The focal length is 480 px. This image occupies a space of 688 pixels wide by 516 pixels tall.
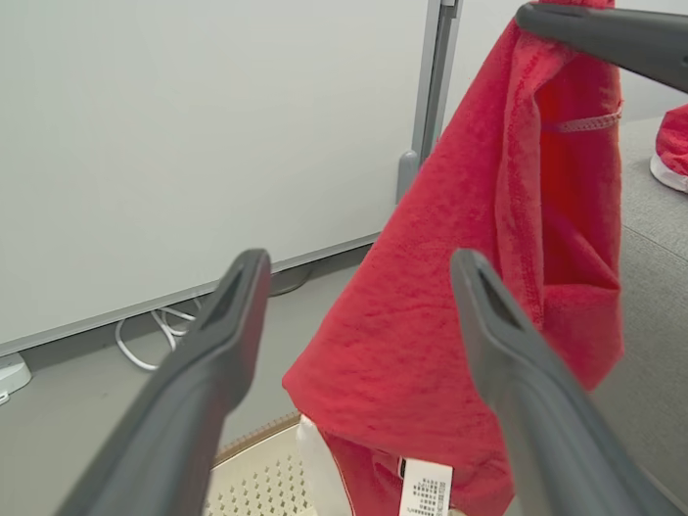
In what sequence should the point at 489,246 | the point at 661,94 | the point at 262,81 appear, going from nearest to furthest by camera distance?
the point at 489,246 → the point at 262,81 → the point at 661,94

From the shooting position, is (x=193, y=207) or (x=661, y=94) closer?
(x=193, y=207)

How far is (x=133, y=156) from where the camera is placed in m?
0.630

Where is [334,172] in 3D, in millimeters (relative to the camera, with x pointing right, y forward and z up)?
(-16, 806, 145)

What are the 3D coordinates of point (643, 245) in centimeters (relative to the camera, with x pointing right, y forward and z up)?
(29.3, 44.7, 1.2)

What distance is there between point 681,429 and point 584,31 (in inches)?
16.41

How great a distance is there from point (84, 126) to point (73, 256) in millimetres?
180

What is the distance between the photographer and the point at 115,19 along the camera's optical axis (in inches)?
21.24

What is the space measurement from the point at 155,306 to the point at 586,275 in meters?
0.683

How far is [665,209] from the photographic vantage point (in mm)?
461

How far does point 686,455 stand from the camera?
42.5 centimetres

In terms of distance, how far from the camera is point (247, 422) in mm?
659

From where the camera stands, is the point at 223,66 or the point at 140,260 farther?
the point at 140,260

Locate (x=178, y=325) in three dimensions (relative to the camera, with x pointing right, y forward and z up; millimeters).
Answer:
(-274, 821, -112)

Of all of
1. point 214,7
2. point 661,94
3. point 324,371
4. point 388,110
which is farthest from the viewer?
point 661,94

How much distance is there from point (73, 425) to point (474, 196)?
0.665m

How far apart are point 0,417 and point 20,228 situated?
0.267m

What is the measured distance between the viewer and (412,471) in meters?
0.262

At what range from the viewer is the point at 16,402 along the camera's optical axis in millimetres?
691

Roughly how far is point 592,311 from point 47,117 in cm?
60.4

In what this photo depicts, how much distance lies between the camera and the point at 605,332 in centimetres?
22.1

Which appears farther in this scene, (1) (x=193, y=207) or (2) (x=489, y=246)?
(1) (x=193, y=207)

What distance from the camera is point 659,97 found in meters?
1.156
